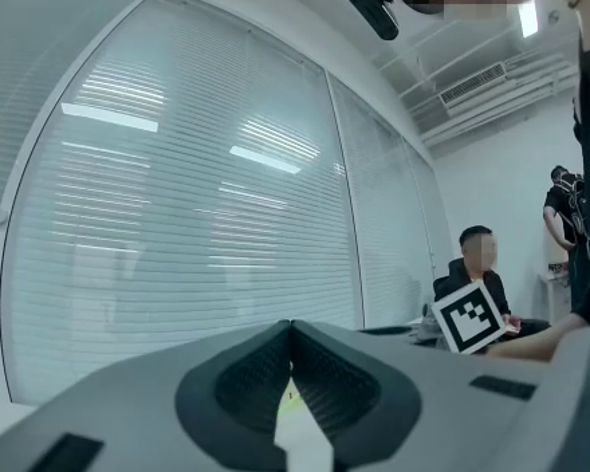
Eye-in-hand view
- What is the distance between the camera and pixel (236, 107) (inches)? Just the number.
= 25.1
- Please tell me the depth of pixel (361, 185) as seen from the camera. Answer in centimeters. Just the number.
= 102.9
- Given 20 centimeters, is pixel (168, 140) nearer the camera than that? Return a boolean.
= False
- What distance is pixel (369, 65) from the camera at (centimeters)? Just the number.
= 193.8
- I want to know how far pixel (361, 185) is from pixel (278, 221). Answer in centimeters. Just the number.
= 59.2
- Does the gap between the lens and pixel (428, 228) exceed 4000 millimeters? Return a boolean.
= False
